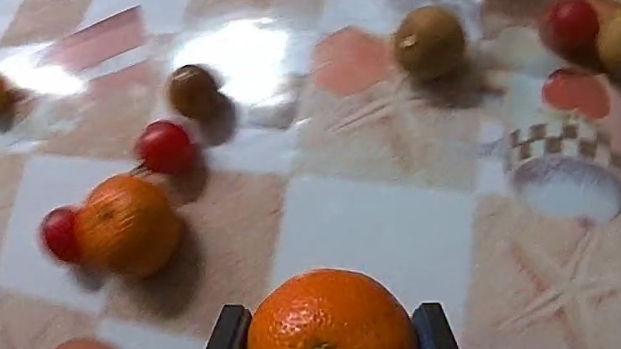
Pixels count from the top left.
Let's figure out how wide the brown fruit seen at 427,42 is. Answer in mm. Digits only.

26

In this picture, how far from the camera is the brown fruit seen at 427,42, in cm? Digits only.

17.0

